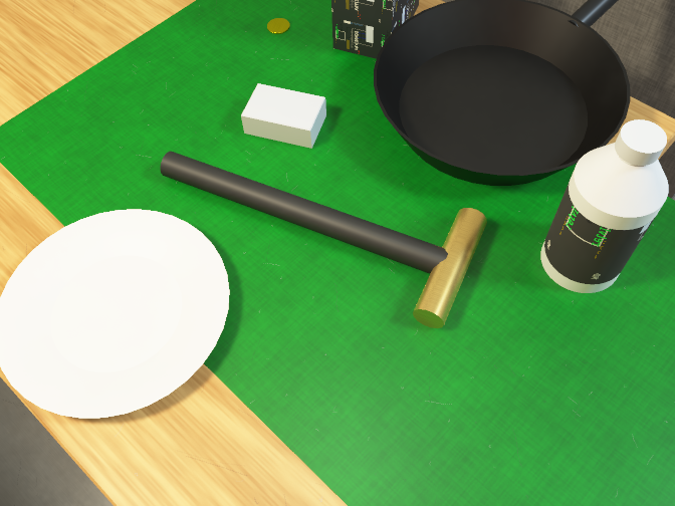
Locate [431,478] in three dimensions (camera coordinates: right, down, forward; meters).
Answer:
(0.069, 0.165, 0.508)

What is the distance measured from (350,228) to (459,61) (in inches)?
10.08

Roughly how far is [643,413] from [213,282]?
0.35 m

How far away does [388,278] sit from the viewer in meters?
0.60

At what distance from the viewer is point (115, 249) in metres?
0.61

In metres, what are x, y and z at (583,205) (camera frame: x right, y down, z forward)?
(0.179, -0.035, 0.510)

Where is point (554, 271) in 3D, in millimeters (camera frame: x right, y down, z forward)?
(182, 16, 586)

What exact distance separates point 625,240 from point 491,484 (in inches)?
8.08

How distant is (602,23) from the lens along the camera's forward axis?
91.5cm

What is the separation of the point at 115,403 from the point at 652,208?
0.42m

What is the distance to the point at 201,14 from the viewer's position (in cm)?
79.6

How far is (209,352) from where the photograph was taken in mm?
548

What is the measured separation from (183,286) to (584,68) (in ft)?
1.49

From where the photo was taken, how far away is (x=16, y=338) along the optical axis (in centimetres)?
56.2

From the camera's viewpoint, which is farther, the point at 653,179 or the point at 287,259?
the point at 287,259

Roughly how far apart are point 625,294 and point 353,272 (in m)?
0.23

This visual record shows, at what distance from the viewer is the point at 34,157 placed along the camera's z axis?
0.69 metres

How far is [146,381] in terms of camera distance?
0.54 m

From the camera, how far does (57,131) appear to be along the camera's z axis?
0.70 metres

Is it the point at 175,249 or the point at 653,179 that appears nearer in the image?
the point at 653,179
